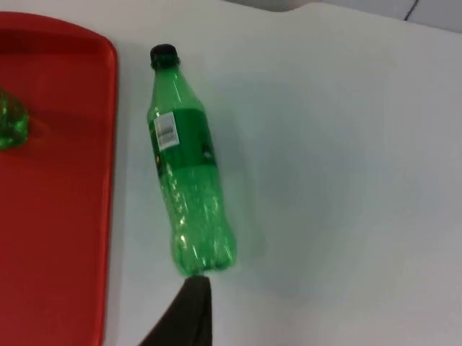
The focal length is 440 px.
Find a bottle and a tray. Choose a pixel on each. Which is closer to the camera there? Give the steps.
Bottle: at (203, 237), depth ≈ 40.8 cm
Tray: at (58, 65), depth ≈ 50.4 cm
Comparison: 40.8 < 50.4
Answer: bottle
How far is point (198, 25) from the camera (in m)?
0.528
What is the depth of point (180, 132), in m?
0.422
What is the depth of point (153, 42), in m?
0.519
